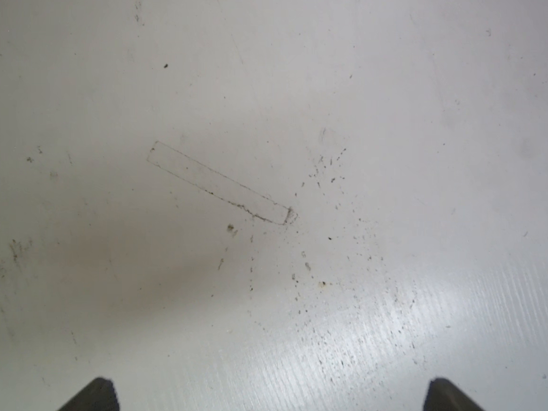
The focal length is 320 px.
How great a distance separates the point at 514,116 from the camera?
0.218 meters

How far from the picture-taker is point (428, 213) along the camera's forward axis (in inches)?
7.95

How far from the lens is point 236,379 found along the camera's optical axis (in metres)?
0.174

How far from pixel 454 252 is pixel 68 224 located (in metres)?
0.227

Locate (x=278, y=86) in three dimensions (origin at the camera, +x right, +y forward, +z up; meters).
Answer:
(0.002, 0.189, 0.065)

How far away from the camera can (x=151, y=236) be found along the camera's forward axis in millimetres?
171

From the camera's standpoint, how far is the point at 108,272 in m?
0.165

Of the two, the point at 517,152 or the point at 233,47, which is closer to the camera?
the point at 233,47

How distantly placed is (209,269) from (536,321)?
8.65 inches

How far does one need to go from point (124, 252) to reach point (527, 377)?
265mm

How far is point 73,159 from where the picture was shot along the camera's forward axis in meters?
0.166

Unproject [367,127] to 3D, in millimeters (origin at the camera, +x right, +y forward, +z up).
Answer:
(58, 198, 45)

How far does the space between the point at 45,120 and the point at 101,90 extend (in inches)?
1.24

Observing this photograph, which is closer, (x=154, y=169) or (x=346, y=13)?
(x=154, y=169)

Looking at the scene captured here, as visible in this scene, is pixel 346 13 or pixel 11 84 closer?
pixel 11 84

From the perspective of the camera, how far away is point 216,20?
0.185 m

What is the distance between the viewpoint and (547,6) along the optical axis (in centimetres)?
22.8

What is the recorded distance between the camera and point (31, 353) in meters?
0.156

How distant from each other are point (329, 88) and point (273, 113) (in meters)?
0.038

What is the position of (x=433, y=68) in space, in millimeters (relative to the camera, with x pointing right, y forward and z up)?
(103, 209, 83)
